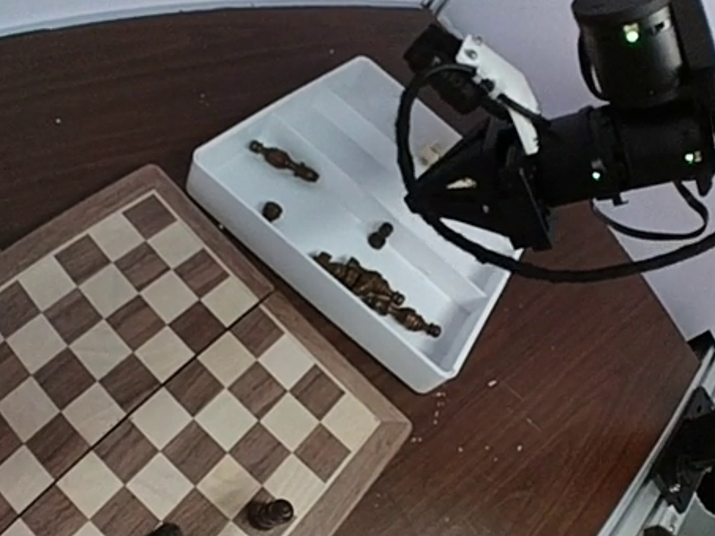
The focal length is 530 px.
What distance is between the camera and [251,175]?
46.2 centimetres

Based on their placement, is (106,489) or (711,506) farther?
(711,506)

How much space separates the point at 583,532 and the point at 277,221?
39.4cm

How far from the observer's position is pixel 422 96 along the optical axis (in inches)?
25.80

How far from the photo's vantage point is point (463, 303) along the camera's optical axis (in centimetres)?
48.6

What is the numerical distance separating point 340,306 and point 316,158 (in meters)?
0.15

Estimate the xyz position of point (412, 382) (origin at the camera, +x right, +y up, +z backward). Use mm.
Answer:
(44, -92, -419)

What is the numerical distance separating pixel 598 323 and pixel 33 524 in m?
0.58

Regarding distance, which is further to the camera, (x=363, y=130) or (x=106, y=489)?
(x=363, y=130)

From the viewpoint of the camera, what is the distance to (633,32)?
22.1 centimetres

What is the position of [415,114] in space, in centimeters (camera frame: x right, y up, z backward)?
(6.4, 17.3, -58.0)

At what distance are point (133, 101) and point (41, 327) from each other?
0.25 metres

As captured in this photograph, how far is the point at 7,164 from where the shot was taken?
366 millimetres

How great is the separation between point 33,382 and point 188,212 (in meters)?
0.17

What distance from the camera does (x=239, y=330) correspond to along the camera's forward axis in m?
0.36

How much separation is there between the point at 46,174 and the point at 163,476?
10.12 inches

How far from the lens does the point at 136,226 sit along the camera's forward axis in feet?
1.20

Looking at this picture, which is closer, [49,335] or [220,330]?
[49,335]

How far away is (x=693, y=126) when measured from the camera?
0.25 meters

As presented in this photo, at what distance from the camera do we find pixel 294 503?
0.31 metres

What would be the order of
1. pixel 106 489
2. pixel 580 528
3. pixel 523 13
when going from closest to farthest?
pixel 106 489 → pixel 580 528 → pixel 523 13

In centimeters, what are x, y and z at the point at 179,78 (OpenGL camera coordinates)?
(-18.0, 19.0, -49.2)

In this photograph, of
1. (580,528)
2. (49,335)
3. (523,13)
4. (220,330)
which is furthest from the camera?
(523,13)
